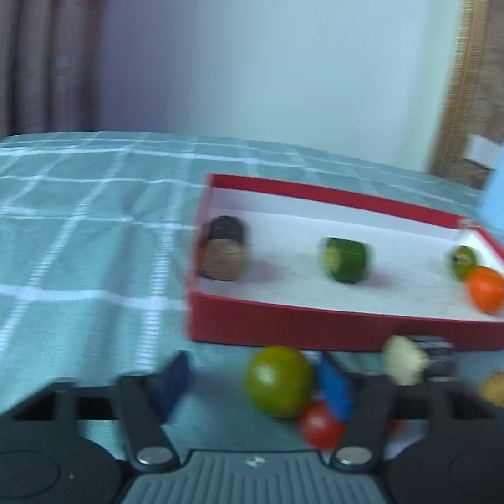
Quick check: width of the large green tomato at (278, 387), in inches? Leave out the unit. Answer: 1.2
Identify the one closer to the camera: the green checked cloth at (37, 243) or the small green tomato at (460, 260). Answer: green checked cloth
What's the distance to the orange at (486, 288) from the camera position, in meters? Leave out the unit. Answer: 0.243
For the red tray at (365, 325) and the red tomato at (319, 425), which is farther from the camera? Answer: red tray
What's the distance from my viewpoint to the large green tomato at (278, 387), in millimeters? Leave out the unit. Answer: 139
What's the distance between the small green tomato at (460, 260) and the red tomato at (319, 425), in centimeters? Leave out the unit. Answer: 23.6
